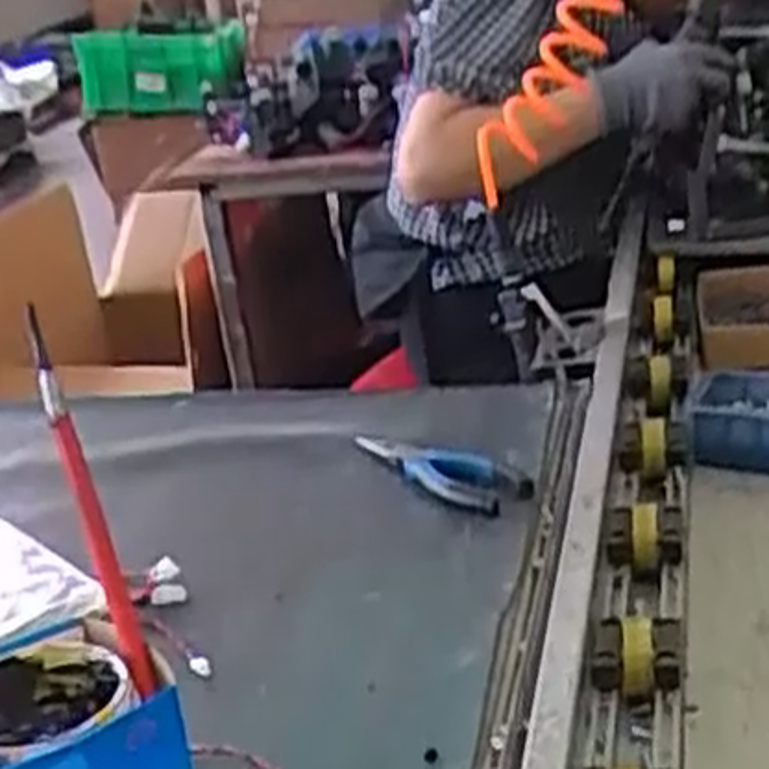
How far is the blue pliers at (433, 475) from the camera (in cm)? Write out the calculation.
Edge pixels: (353, 441), (534, 487)
Physical size parallel to the image plane ~ 13.4 cm
Size in the image = sqrt((534 - 353)**2 + (487 - 441)**2) = 187 px
Focal length ~ 1380 px
Depth = focal length * physical size / size in the image = 1380 * 13.4 / 187 = 98.9 cm
